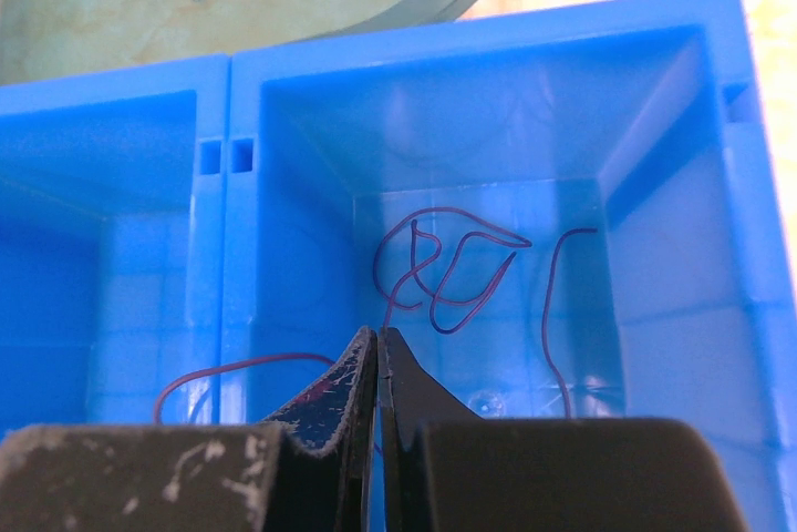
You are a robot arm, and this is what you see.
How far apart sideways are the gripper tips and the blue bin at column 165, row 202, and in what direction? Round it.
left by 12 centimetres
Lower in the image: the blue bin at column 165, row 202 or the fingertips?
the fingertips
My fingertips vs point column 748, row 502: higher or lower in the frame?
higher
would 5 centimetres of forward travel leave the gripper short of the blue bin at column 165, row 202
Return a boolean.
true
